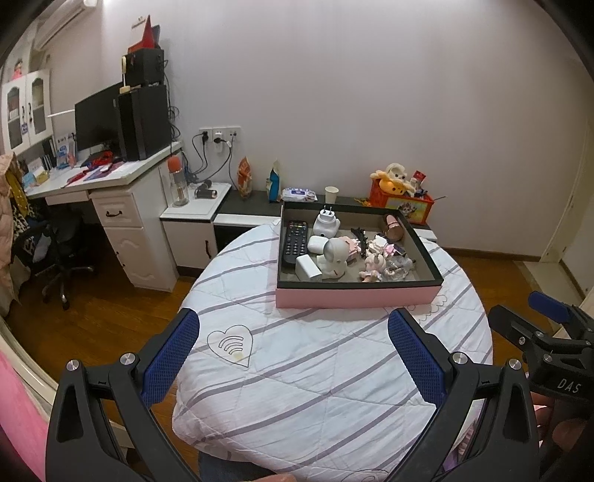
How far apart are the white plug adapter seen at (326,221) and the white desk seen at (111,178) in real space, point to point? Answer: 0.914 m
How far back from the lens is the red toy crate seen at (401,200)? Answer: 1.082 m
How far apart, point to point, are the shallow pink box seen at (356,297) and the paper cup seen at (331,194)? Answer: 0.948 m
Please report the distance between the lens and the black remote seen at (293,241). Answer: 0.447 m
